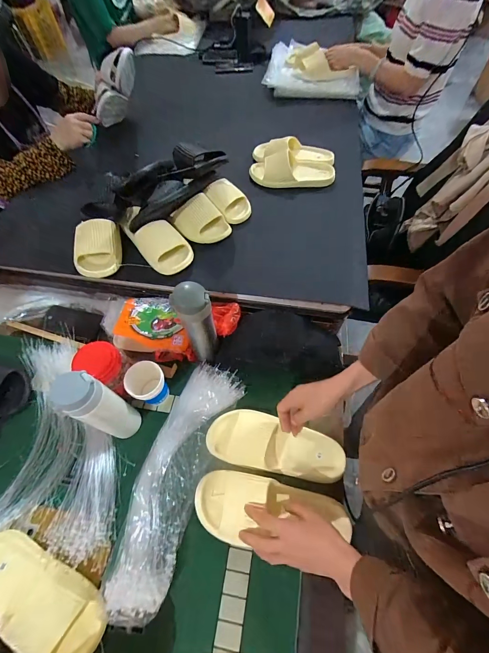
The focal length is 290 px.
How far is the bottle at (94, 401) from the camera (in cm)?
50.5
